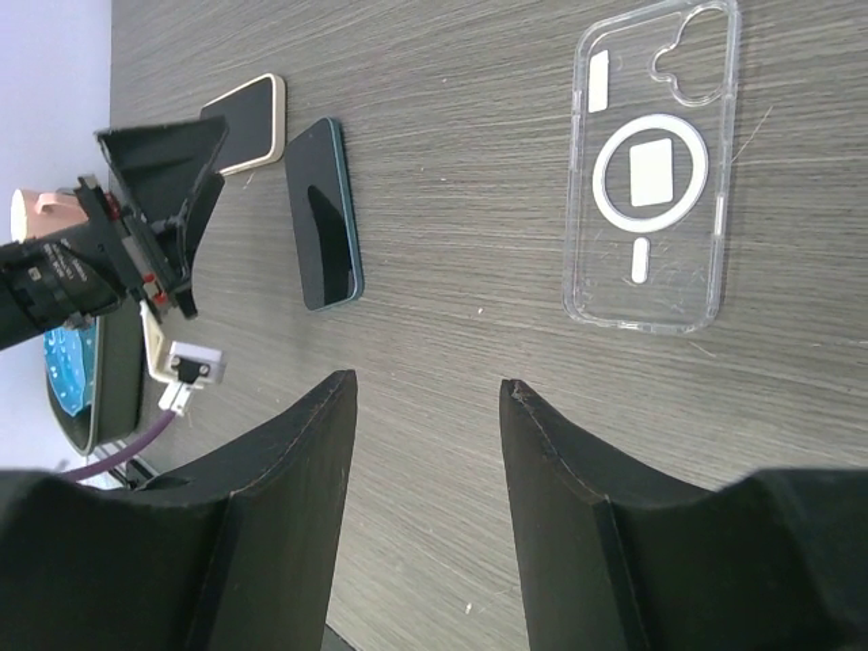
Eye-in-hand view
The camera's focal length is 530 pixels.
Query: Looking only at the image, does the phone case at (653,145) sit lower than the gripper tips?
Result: no
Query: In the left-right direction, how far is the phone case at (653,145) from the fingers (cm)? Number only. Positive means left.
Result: -10.7
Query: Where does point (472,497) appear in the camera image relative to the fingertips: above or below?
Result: below
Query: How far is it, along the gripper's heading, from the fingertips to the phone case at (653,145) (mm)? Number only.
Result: 149
